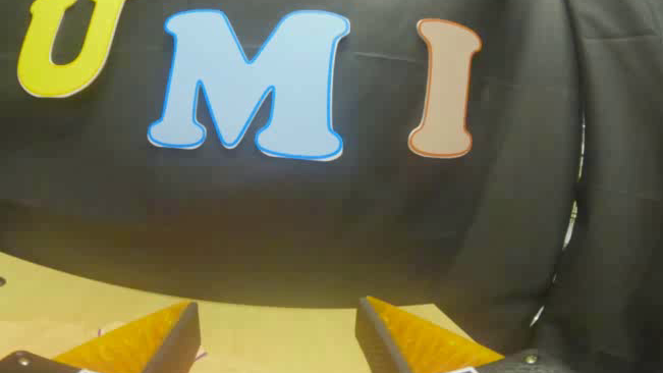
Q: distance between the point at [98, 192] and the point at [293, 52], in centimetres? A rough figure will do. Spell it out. forty-eight centimetres
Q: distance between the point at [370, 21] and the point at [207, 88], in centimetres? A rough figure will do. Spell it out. thirty-four centimetres
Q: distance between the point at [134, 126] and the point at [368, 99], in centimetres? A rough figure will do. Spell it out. forty-three centimetres
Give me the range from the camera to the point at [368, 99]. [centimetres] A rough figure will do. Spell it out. fifty-seven centimetres
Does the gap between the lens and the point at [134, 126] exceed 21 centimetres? yes
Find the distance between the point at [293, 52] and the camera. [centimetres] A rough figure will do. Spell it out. fifty-four centimetres
